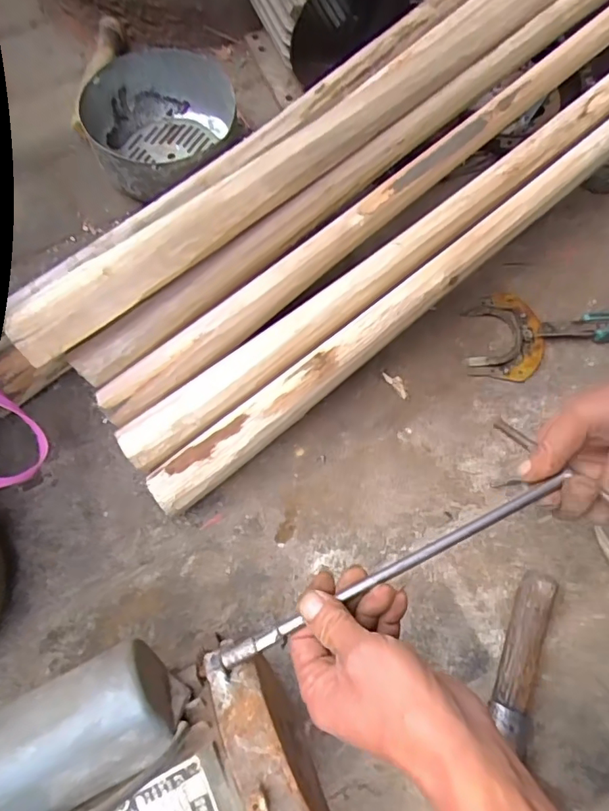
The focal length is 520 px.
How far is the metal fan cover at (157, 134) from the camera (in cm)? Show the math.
Edges: (97, 157), (224, 71)
Physical size ≈ 19.0 cm
Size in the image = √((224 - 97)² + (157 - 71)²) = 153 px
Distance from the camera = focal length × physical size / size in the image = 520 × 19.0 / 153 = 64.6 cm
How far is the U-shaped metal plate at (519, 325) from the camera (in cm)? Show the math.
Edges: (504, 293), (504, 381)
Physical size ≈ 9.7 cm
Size in the image = 381 - 293 = 88 px
Distance from the camera = focal length × physical size / size in the image = 520 × 9.7 / 88 = 57.3 cm
